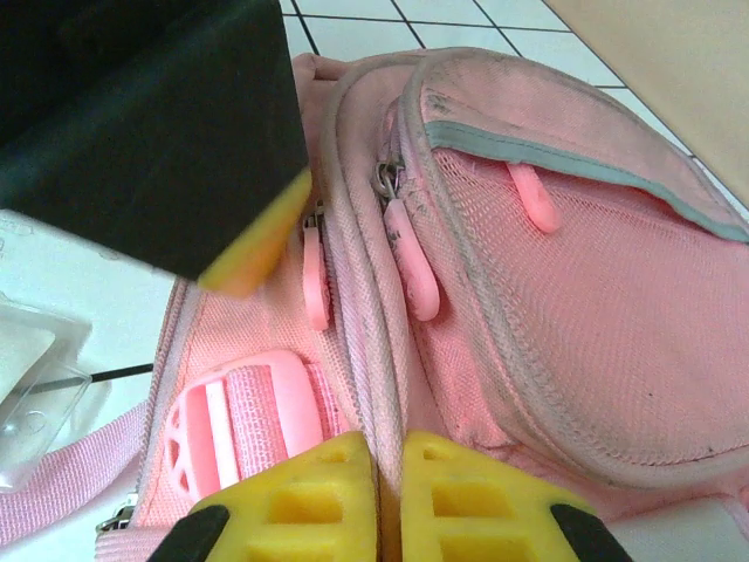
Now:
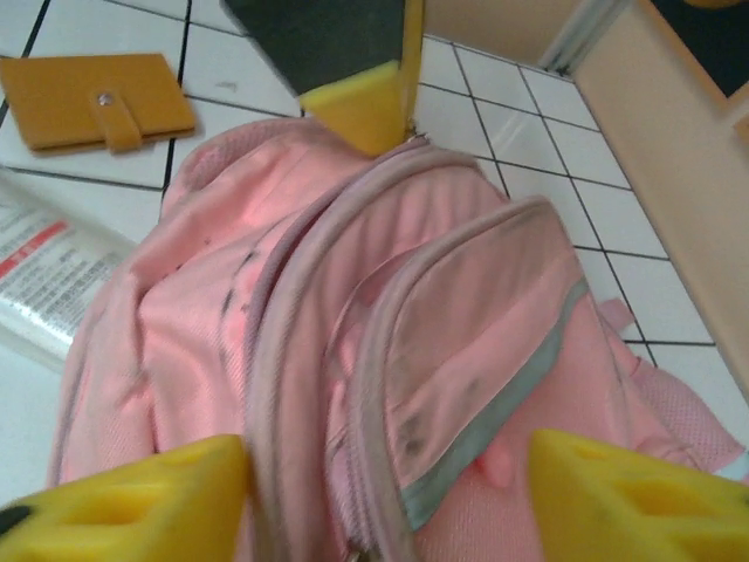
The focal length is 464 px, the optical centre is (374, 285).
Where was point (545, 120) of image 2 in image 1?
[502, 29]
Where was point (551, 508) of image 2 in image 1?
on the gripper
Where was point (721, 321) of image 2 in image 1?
out of view
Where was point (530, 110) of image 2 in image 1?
[484, 24]
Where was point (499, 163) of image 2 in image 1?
hidden
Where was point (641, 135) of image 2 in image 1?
[623, 21]
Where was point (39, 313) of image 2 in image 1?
out of view
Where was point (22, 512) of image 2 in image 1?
on the gripper
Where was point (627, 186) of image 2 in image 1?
[620, 84]
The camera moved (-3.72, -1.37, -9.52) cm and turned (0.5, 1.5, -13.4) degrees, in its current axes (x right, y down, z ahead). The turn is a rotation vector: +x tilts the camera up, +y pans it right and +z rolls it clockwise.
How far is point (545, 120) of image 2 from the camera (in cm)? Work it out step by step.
In image 1: (502, 29)
Lens distortion: small
Without the rotation = (502, 29) rotated by (-0.5, -1.5, 13.4) degrees = (543, 71)
Shift in y = 71 - 120 = -49 px
Pixels from centre = 71 - 285 = -214 px
Depth = (focal length × move down - pixels from centre × move ahead) / shift = (464 × (-1.37) - (-214) × (-9.52)) / (-49) = (-635.68 - 2037.28) / (-49) = -2672.96 / (-49) = 54.6 cm
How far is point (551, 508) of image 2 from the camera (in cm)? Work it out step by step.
In image 1: it moves with the camera, so can't triangulate
Depth ≈ 8.1 cm
